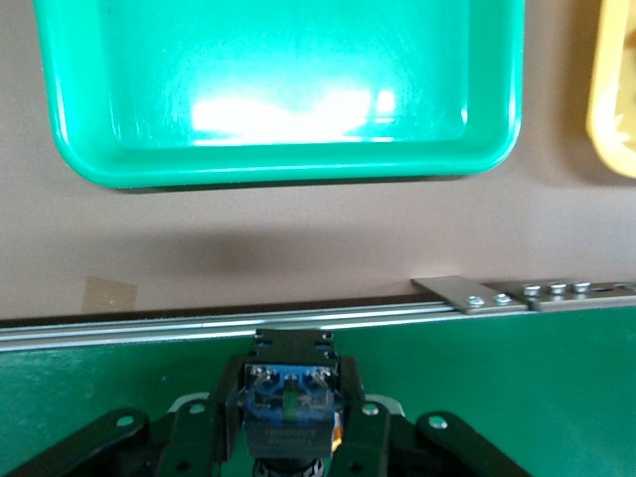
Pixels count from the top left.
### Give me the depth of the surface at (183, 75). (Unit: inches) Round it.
Roughly 9 in from the viewpoint.

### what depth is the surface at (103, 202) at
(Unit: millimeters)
It's about 223 mm away.

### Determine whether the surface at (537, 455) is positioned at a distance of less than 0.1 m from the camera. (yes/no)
no

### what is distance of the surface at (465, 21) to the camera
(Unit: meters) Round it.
The surface at (465, 21) sits about 0.23 m away.

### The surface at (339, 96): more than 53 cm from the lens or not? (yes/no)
no

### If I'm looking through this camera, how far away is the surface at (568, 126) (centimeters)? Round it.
Roughly 25 cm.

